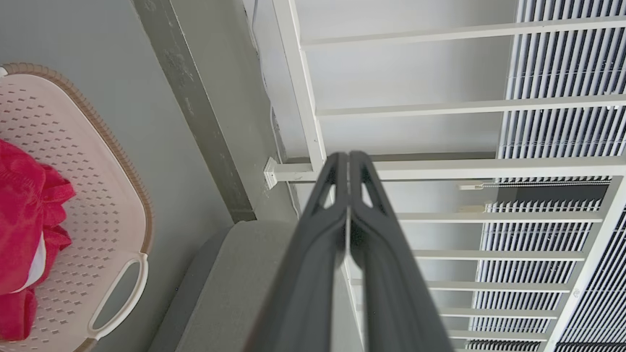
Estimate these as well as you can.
At what distance from the camera does the spot at (520, 167) appear? No need to be exact. Tell me briefly. -> 870 millimetres from the camera.
Is the spot at (546, 22) at less than 310 millimetres from the camera? -> No.
What's the distance to the spot at (281, 79) from the camera position? No need to be exact. Tell me briefly. -> I'd estimate 1014 millimetres.
Check whether the distance from the camera to the spot at (557, 60) is below 390 millimetres. -> No.
Give me the depth of the spot at (621, 179). No need to be exact. Tell me briefly. -> Roughly 826 millimetres.
